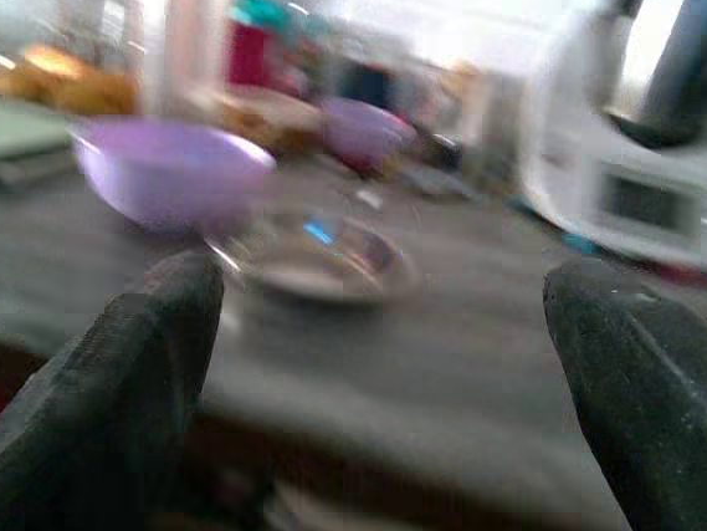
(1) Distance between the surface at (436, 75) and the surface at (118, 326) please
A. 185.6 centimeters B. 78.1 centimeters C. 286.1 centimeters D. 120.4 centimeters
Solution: B
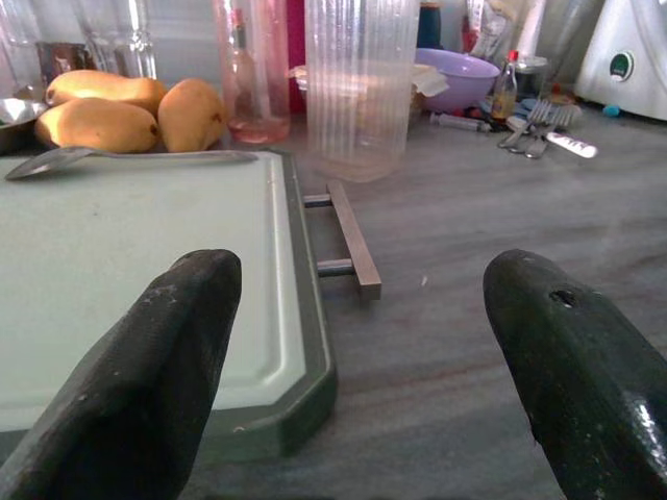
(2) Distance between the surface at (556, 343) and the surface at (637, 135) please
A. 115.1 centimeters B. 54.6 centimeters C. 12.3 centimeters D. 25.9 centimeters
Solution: B
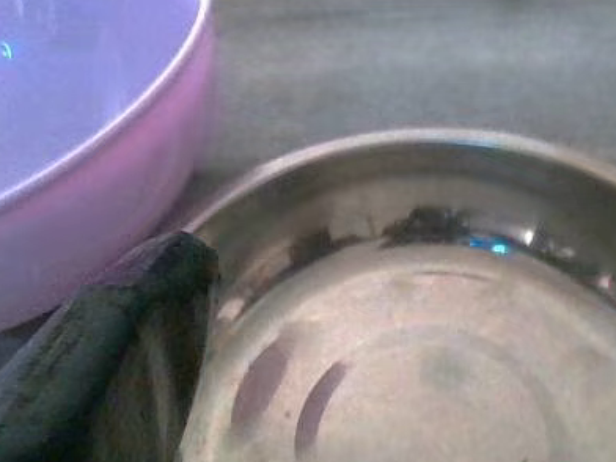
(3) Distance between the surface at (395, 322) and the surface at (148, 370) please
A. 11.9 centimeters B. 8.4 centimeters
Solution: B
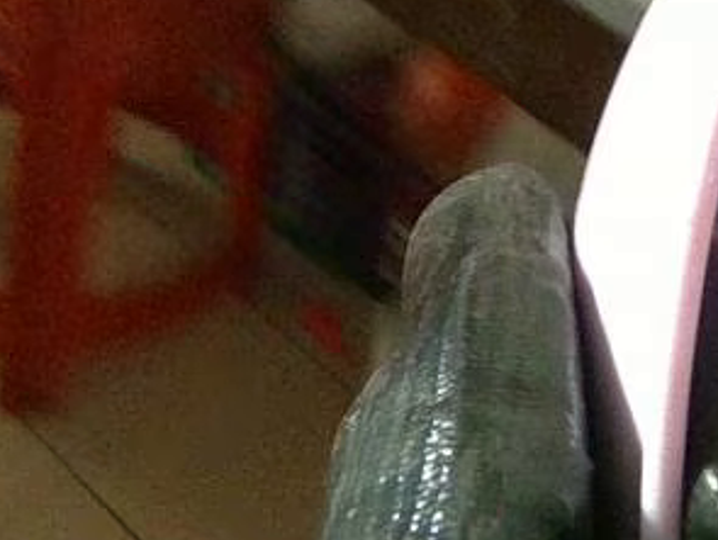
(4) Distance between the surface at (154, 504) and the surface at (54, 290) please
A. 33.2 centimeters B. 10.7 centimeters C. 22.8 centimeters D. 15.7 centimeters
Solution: C
